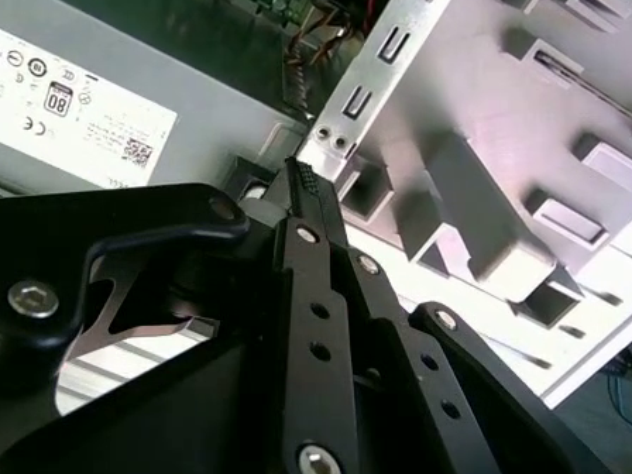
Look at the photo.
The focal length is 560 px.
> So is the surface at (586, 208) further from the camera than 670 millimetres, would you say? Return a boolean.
False
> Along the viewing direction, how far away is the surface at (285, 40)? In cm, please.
31.3
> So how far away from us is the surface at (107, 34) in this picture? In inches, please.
7.4
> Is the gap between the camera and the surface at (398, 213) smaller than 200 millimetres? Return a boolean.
False
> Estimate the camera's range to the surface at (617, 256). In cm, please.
44.5
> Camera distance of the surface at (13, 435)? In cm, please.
6.7
